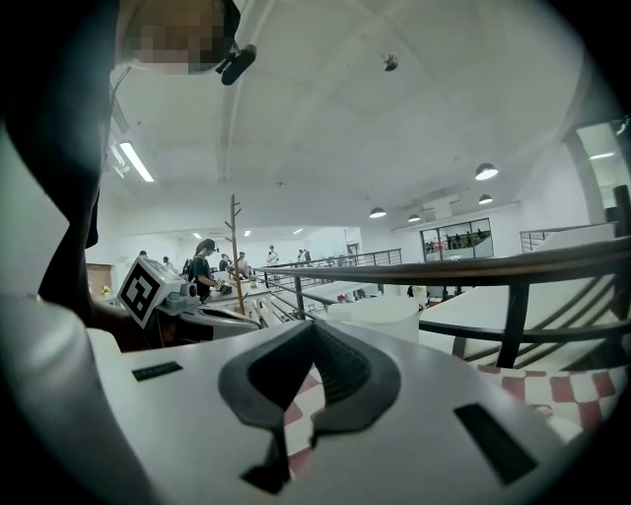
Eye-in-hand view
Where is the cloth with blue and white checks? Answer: Its checks are red and white.
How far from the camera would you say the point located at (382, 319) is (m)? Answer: About 0.24 m
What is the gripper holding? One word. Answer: Nothing
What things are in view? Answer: A checked cloth, a dark railing, a white cube with a black pattern, a wooden coat stand, a white round container, ceiling lights and several people.
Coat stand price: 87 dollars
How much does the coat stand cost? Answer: 87 dollars
